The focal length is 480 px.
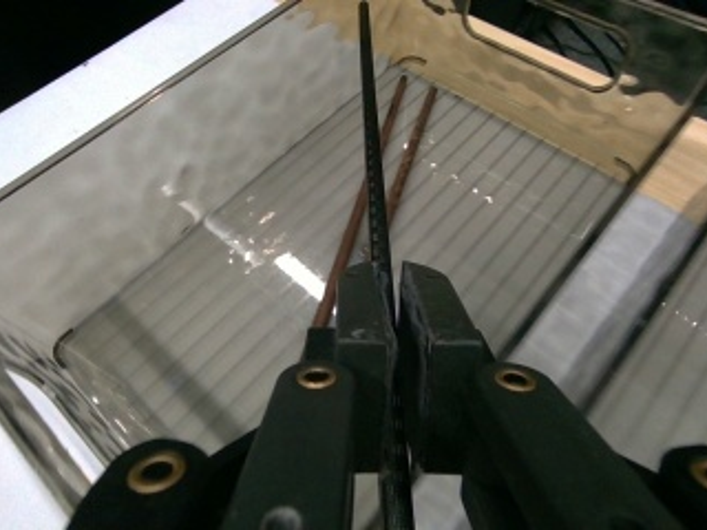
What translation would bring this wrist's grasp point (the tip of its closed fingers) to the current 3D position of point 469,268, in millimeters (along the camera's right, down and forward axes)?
(47, -5, 107)

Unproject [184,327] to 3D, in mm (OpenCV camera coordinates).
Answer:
(-74, 28, 208)

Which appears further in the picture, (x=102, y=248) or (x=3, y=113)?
(x=3, y=113)

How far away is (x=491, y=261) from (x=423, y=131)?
86 mm

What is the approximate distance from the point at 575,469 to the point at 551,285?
17.4 centimetres

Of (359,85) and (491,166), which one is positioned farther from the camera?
(359,85)

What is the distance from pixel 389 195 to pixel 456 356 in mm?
174

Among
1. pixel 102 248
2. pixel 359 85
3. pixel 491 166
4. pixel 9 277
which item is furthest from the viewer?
pixel 359 85

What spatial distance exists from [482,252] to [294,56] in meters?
0.127

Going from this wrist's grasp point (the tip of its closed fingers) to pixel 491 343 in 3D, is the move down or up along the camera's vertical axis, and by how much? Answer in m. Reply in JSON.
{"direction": "down", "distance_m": 0.026}

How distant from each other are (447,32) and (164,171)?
172 mm

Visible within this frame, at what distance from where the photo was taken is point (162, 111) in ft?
0.606

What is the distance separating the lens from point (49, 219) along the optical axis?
0.172 metres

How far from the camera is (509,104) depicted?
0.265 metres

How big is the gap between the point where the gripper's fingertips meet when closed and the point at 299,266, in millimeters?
113

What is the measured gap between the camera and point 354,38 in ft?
0.824

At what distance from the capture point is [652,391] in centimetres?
18.9

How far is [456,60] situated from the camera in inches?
10.80

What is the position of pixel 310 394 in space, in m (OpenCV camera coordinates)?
(-0.006, 0.017, 0.064)

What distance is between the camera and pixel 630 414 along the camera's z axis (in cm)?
18.6

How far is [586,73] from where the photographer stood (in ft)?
0.769

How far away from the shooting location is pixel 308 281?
218 millimetres

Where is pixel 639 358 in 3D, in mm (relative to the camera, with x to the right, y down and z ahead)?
(115, 38, 196)

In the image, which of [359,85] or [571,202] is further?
[359,85]

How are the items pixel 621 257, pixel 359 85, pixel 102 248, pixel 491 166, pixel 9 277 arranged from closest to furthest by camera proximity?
pixel 9 277
pixel 102 248
pixel 621 257
pixel 491 166
pixel 359 85

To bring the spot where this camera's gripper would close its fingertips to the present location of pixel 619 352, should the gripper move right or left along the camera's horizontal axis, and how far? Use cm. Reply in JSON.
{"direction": "right", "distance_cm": 10.3}

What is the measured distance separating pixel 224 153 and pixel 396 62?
129mm
